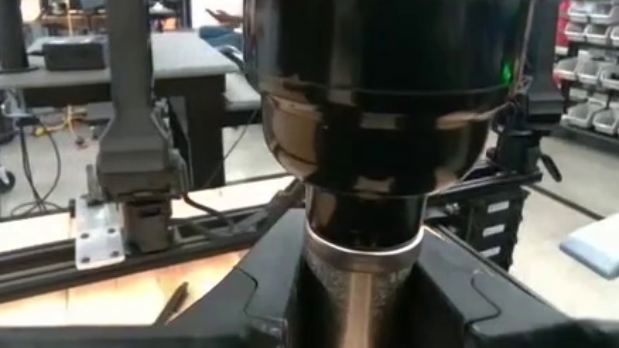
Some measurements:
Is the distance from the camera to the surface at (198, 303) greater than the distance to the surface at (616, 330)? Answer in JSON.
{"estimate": true}

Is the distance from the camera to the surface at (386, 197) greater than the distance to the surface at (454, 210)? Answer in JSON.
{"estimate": false}

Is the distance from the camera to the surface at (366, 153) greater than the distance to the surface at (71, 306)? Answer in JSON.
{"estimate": false}

